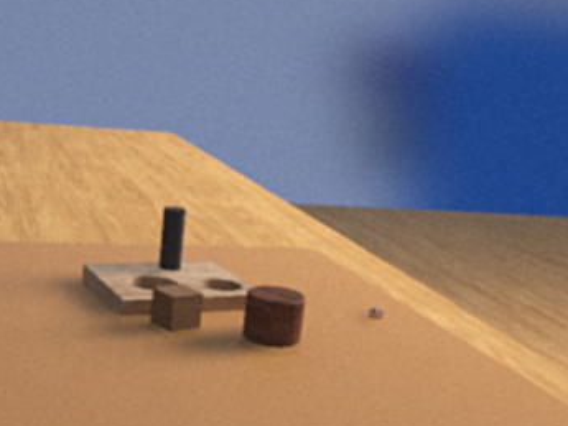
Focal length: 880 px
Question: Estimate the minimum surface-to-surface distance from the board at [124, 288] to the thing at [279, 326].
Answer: 4 cm

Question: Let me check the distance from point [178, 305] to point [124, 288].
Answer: 6 cm

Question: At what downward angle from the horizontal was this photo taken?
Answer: 11°

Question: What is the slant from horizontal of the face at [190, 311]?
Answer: 90°

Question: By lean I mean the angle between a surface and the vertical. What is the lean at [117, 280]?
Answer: 89°

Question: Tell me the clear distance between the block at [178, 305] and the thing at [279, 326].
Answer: 3 cm

